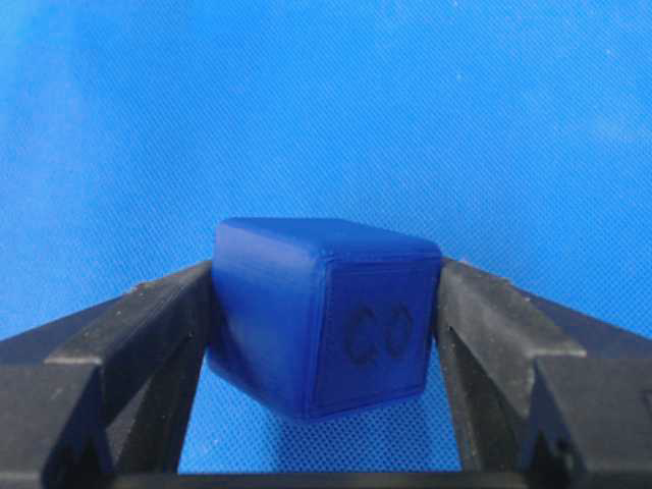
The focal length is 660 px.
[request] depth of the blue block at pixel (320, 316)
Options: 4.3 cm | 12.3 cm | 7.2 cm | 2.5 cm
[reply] 12.3 cm
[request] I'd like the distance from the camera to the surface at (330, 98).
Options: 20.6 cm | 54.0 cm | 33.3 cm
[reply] 20.6 cm
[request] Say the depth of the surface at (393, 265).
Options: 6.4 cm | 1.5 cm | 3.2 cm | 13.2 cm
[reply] 13.2 cm
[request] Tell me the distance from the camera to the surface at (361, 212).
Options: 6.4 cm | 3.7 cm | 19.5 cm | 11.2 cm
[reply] 19.5 cm
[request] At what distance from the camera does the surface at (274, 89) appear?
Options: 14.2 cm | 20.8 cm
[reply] 20.8 cm
